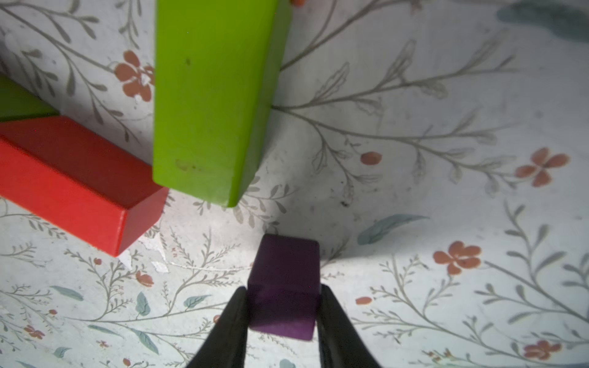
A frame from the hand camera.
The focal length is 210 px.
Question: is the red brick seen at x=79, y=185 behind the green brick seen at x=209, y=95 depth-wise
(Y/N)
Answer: Y.

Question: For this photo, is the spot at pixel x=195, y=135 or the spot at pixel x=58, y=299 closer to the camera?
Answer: The spot at pixel x=195, y=135.

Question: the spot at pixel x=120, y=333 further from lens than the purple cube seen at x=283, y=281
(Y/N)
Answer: Y.

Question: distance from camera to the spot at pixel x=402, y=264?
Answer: Approximately 0.104 m.

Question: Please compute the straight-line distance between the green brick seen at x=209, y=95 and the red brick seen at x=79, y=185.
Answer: Approximately 0.066 m.

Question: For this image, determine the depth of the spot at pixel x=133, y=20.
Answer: Approximately 0.080 m.

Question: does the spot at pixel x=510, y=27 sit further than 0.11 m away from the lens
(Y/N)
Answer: N.

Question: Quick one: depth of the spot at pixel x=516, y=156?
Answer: Approximately 0.079 m.

